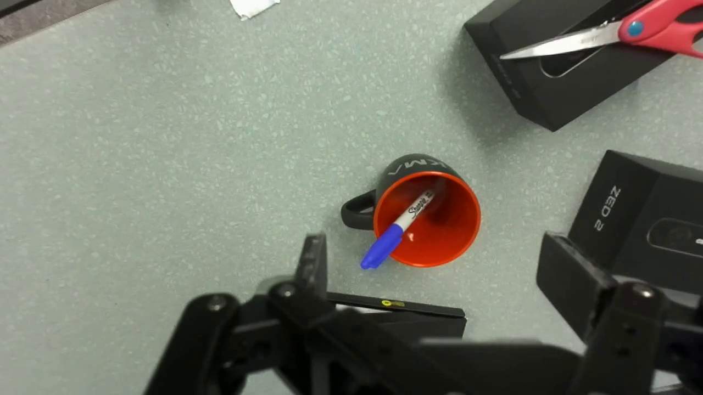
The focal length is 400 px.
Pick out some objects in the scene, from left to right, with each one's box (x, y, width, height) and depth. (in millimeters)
- black and orange mug: [341, 154, 140, 113], 378 mm
- blue marker: [361, 190, 74, 79], 328 mm
- black box: [465, 0, 208, 131], 293 mm
- red scissors: [500, 0, 203, 59], 260 mm
- black box: [568, 150, 135, 145], 337 mm

